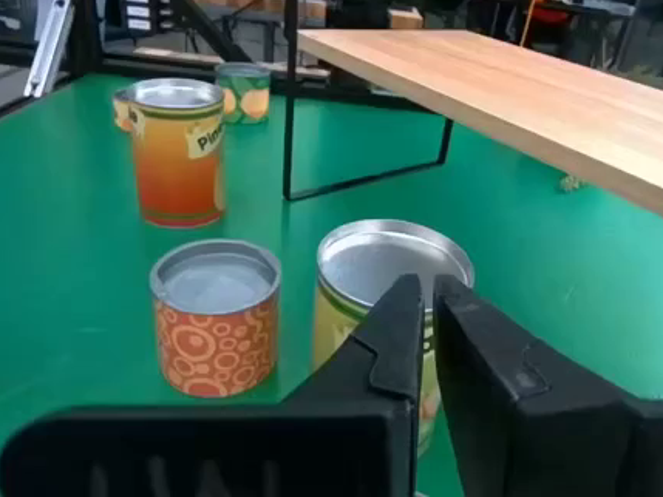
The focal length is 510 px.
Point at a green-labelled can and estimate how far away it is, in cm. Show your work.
Position in the image: (243, 77)
Opposite edges: (243, 64), (243, 122)
Size in the image = 122 - 64 = 58 px
True size ≈ 6.8 cm
Distance = focal length * true size / size in the image = 510 * 6.8 / 58 = 59.8 cm
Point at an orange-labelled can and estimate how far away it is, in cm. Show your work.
Position in the image: (173, 104)
Opposite edges: (174, 78), (178, 225)
Size in the image = sqrt((178 - 174)^2 + (225 - 78)^2) = 147 px
True size ≈ 11.0 cm
Distance = focal length * true size / size in the image = 510 * 11.0 / 147 = 38.2 cm
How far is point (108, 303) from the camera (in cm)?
30.6
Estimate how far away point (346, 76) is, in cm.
74.3
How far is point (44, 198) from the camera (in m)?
0.40
